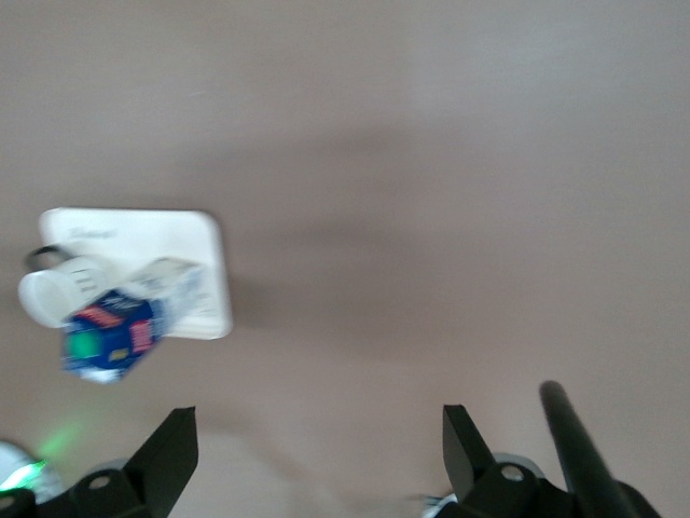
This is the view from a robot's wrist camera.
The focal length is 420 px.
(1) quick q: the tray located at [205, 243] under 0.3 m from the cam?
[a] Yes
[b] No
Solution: b
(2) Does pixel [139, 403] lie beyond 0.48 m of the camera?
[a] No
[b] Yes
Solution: b
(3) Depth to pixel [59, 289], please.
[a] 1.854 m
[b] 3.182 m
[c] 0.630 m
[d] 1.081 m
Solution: c
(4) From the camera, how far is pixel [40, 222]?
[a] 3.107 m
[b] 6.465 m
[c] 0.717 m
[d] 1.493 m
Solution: c
